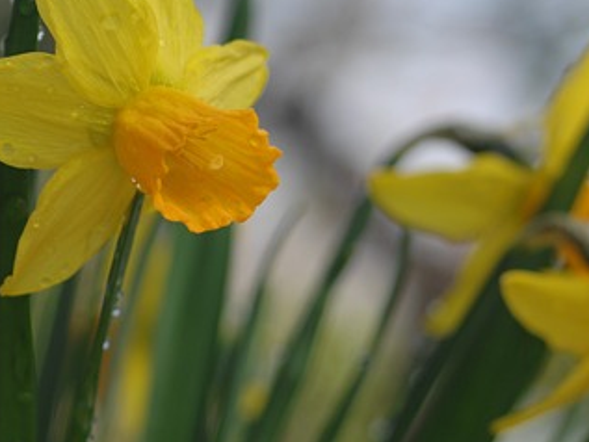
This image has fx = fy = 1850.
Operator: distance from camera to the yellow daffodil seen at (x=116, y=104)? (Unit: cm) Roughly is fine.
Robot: approx. 29 cm
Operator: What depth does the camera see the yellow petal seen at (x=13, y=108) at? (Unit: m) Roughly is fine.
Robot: approx. 0.28 m
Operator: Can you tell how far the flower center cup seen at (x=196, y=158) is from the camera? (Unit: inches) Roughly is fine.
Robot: approx. 11 in
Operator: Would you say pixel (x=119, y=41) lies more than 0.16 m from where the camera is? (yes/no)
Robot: yes
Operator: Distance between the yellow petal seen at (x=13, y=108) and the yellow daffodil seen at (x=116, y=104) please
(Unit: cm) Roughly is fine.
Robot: approx. 2 cm
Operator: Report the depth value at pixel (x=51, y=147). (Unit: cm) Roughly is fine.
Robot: approx. 28 cm
